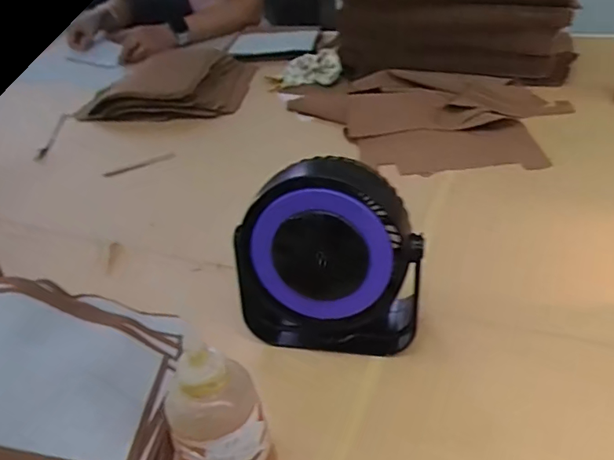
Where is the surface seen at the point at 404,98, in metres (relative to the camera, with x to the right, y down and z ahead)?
(0.151, -0.203, 0.816)

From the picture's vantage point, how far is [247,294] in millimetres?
464

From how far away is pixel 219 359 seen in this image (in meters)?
0.320

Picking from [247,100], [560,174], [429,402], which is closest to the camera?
[429,402]

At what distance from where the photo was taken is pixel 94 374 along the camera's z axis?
0.404 meters

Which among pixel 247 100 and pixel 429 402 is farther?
pixel 247 100

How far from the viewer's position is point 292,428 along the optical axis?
41.0cm

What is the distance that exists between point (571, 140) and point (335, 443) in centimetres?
53.7

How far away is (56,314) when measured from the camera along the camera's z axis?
14.81 inches

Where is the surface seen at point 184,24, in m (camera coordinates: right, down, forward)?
(-0.290, -0.485, 1.246)

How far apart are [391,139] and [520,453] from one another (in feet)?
1.548

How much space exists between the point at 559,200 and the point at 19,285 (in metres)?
0.574

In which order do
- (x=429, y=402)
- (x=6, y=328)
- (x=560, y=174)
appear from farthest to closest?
(x=560, y=174) > (x=429, y=402) > (x=6, y=328)

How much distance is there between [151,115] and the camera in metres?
0.896

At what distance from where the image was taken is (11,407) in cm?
38.4

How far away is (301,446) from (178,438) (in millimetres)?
106

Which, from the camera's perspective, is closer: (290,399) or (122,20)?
(290,399)

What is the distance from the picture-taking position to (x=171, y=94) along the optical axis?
0.930 m

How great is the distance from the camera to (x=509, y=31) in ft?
2.677

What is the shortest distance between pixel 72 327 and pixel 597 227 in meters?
0.535

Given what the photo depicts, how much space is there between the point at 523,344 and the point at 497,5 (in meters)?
0.572

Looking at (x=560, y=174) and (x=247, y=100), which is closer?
(x=560, y=174)

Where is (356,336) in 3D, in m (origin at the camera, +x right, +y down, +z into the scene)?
(0.044, 0.094, 0.467)
